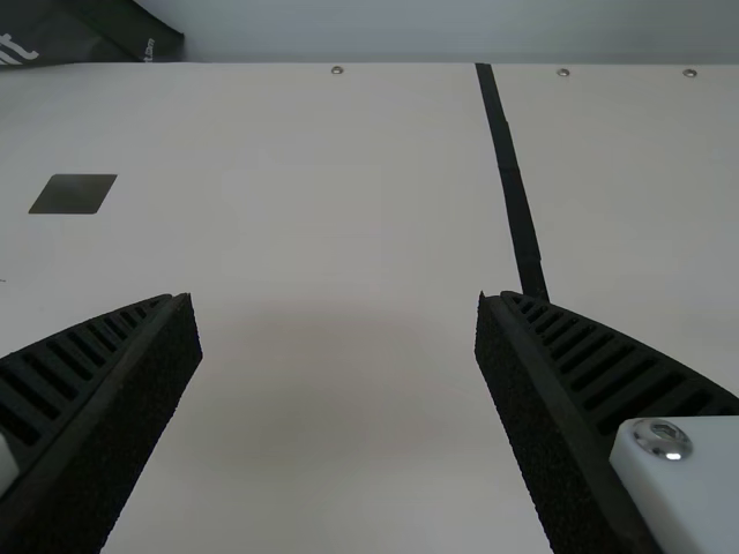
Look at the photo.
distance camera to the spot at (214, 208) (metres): 0.363
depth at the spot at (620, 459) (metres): 0.073
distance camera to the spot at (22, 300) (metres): 0.303
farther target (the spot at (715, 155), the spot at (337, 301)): spot at (715, 155)
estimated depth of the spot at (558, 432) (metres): 0.083
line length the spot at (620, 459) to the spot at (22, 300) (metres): 0.359
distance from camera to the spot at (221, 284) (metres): 0.319
